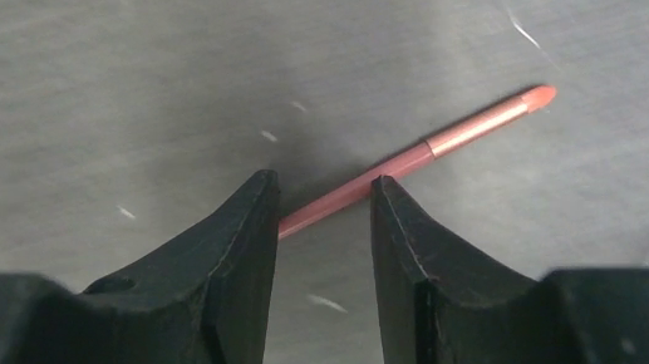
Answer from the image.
the red pencil at 529,102 horizontal side vs hand:
right
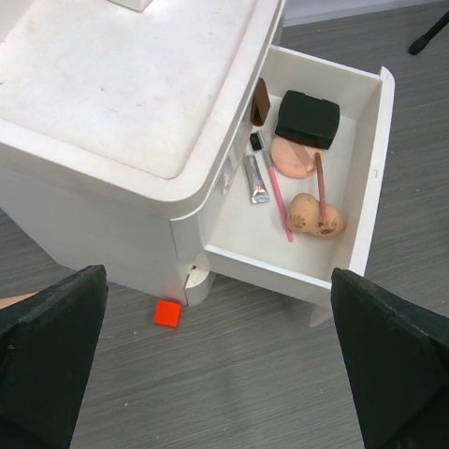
the black compact at 308,121 horizontal side vs hand:
right
